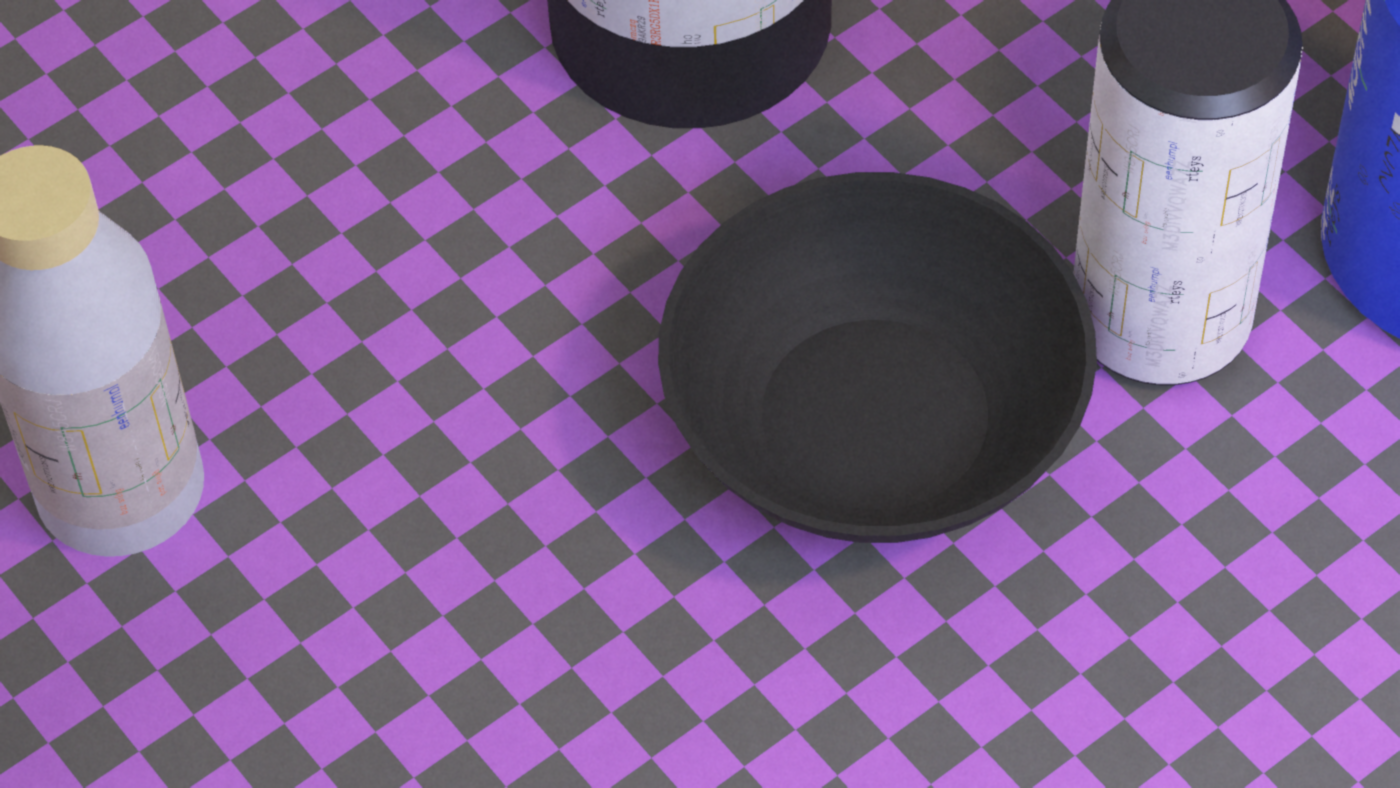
the can at pixel (1183, 179) vs the point at (765, 111), which is further away
Options: the point at (765, 111) | the can at pixel (1183, 179)
Answer: the point at (765, 111)
how far apart the can at pixel (1183, 179) and the point at (559, 538)
Options: 435 millimetres | 205 millimetres
Answer: 205 millimetres
What's the distance from my viewpoint to the bottle at pixel (88, 365)?
Options: 946 millimetres | 602 millimetres
Answer: 946 millimetres
need distance the bowl at pixel (877, 356) to the bottle at pixel (88, 365)
Options: 91 millimetres | 236 millimetres | 146 millimetres
Answer: 236 millimetres
How far is the point at (765, 111) from the point at (1155, 378)?
Options: 153 millimetres | 266 millimetres
Answer: 153 millimetres
From the camera, how far is the bowl at pixel (877, 356)?
Options: 1050 millimetres | 1786 millimetres
Answer: 1050 millimetres
What's the distance to the point at (1300, 134) from the camera position?
Options: 1095 millimetres | 105 millimetres | 229 millimetres | 501 millimetres
Answer: 1095 millimetres
